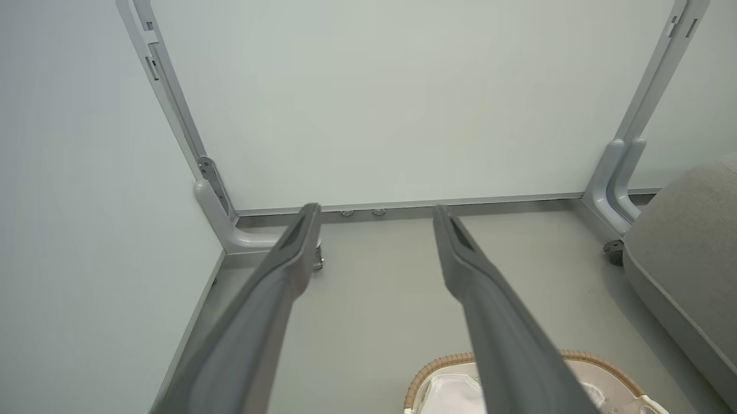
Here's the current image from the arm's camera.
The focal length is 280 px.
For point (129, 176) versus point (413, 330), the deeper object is point (413, 330).
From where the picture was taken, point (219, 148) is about 23.9 inches away.
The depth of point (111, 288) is 12.8 inches.
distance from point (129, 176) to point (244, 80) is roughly 10.5 inches
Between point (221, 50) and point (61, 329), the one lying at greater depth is point (221, 50).
